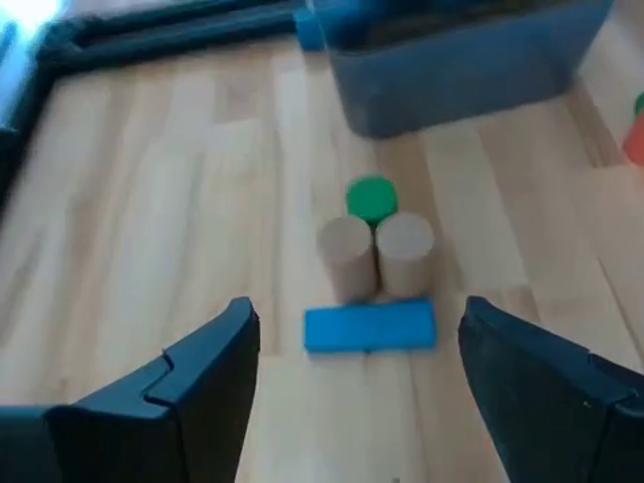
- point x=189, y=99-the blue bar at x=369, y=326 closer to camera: the blue bar at x=369, y=326
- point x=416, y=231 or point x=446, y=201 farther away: point x=446, y=201
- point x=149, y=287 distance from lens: 12.1 inches
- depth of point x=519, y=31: 10.8 inches
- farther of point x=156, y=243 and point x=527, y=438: point x=156, y=243
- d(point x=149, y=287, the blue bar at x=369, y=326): 6.3 inches
